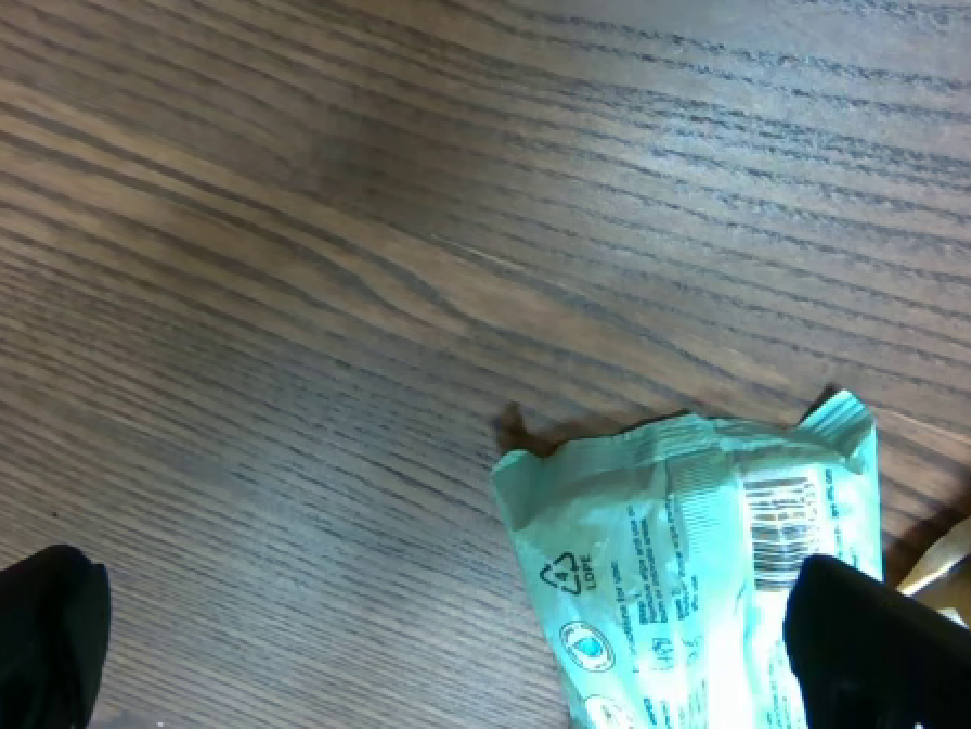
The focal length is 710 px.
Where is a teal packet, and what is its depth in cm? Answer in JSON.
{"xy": [670, 519], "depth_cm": 14.6}
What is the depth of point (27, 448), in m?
0.184
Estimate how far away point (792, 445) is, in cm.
15.0
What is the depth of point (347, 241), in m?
0.159
